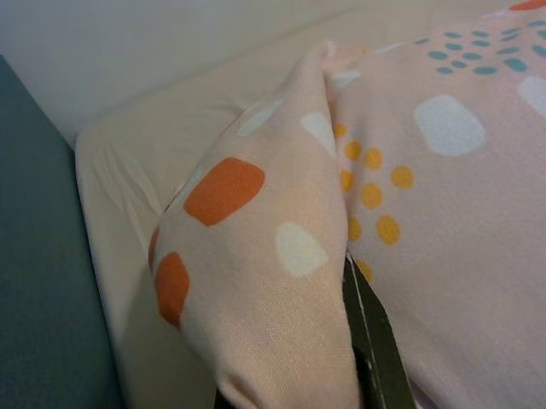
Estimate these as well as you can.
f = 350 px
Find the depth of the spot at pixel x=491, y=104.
100 millimetres

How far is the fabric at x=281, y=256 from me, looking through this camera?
71 millimetres

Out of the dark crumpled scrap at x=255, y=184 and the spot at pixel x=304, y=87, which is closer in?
This image doesn't seem to have a dark crumpled scrap in it.

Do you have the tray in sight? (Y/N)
N

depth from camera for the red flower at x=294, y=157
No red flower in view, so I can't say.

